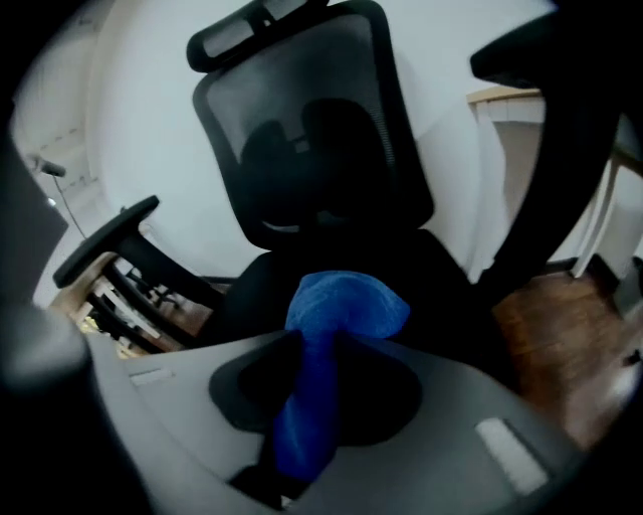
(1) In this picture, how far from the camera is the spot at 241,280?
Solution: 35.0 cm.
